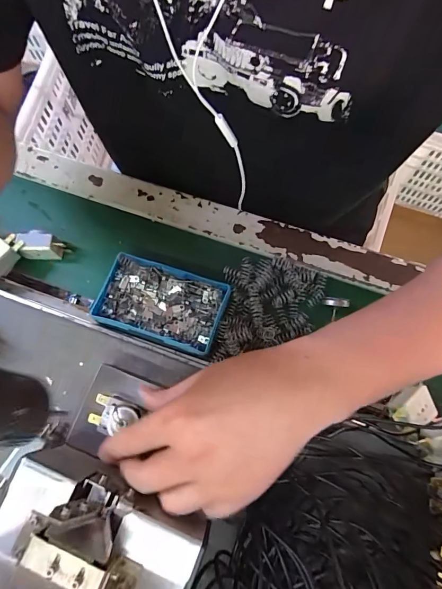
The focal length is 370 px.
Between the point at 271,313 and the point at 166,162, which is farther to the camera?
the point at 166,162

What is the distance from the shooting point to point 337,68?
24.2 centimetres

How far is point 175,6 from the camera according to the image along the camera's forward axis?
24.1cm

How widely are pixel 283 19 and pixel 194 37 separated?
6.9 cm

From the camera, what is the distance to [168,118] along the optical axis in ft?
1.143

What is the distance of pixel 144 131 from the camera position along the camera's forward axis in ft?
1.192

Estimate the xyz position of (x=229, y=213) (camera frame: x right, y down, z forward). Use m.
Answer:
(0.009, -0.085, 0.392)

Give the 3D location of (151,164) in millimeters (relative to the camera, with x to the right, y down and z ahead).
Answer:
(-74, -138, 400)

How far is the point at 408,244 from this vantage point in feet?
3.698

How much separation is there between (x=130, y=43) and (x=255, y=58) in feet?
0.307

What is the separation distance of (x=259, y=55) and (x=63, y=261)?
26.7 cm

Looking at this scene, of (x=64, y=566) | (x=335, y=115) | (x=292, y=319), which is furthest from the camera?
(x=292, y=319)

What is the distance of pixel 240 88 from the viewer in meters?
0.286

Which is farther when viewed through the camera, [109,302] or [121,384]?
[109,302]

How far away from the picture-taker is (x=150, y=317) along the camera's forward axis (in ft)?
1.182

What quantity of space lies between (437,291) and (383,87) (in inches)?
5.51

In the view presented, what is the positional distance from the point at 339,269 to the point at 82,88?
0.932 ft

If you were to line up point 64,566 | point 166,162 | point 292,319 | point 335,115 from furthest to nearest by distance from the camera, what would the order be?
point 166,162, point 292,319, point 335,115, point 64,566

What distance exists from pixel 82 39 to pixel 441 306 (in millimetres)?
309

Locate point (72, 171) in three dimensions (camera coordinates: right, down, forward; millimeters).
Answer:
(-162, -135, 409)

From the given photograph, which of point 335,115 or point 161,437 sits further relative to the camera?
point 335,115

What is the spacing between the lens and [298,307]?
36.0 cm

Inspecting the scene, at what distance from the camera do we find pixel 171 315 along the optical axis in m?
0.360
